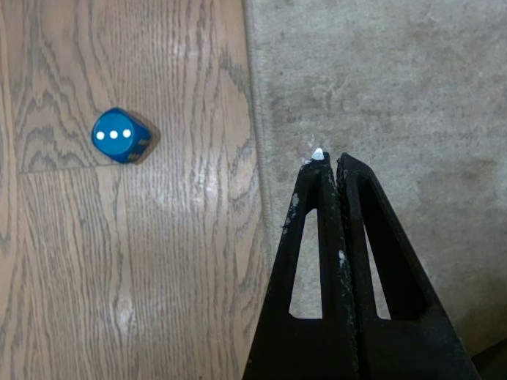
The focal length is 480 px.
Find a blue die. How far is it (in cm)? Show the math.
Location: (121, 138)
Endpoints: (97, 120), (142, 153)
Size in the image = sqrt((142 - 97)**2 + (153 - 120)**2) = 56 px
Physical size ~ 5.8 cm
Depth = focal length * physical size / size in the image = 480 * 5.8 / 56 = 49.7 cm
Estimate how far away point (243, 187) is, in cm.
56.8
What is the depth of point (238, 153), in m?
0.568
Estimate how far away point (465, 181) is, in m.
0.560
